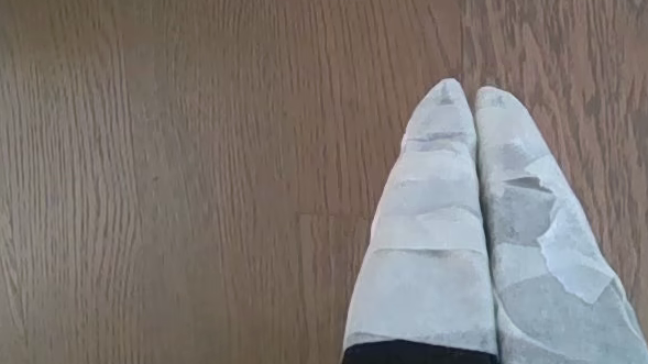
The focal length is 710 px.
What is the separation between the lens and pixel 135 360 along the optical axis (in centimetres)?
62.5

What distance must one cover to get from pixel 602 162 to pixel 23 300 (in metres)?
0.507

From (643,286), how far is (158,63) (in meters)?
0.385

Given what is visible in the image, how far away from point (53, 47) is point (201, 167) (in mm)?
159

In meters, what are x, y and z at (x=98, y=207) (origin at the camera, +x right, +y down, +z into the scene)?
(-0.182, 0.020, 0.604)

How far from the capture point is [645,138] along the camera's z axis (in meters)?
0.425

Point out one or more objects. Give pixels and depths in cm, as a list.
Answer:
- floor (25,210): 63.4 cm

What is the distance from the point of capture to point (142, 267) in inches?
23.63

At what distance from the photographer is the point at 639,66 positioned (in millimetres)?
417

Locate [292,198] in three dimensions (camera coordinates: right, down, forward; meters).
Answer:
(-0.021, 0.012, 0.533)

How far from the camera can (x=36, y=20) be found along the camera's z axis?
23.11 inches

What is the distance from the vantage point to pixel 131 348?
623 millimetres

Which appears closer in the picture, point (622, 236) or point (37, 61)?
point (622, 236)

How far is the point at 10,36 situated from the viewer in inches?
23.66

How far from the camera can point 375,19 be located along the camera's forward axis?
477 millimetres

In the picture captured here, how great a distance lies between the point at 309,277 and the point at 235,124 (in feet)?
0.418

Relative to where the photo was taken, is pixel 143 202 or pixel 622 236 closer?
pixel 622 236
